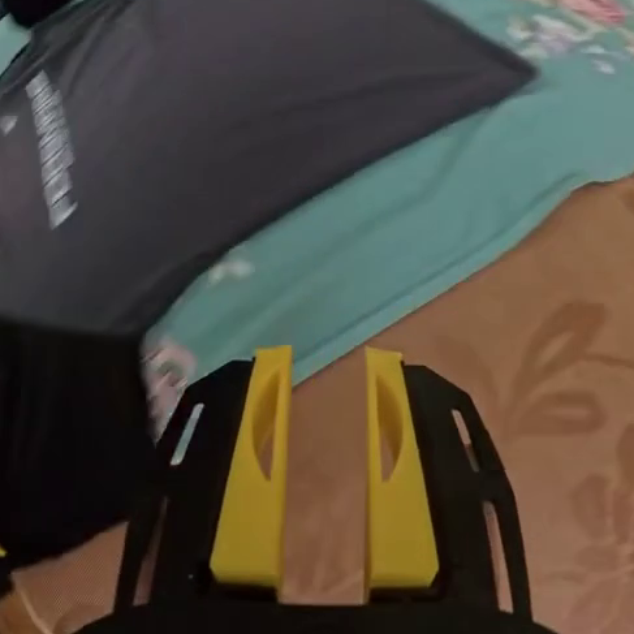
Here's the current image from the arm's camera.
Question: For this image, determine the depth of point (272,93). Roughly is fine.
Answer: Estimated at 0.35 m.

Question: From the camera's point of view, is point (95,451) or point (13,313) farther away?
Answer: Point (13,313) sits farther back.

Question: Compute the depth of point (426,195) in camera coordinates. Roughly is fine.
Answer: Close to 0.31 m.

Question: the depth at point (371,201)? Roughly is fine.
Answer: I'd say 0.31 m.

Question: Depth reading at point (448,366)? Roughly is fine.
Answer: Maybe 0.27 m.

Question: If I'm looking through this camera, how far away is point (194,298)? Roughly is fine.
Answer: 0.31 m, roughly.

Question: Between point (371,201) and point (272,93), what's the distance? Roughly is fine.
Answer: My estimate is 0.17 m.

Question: What's the 3D distance point (13,313) to point (95,451)? Roughly is fine.
Answer: Around 0.19 m.

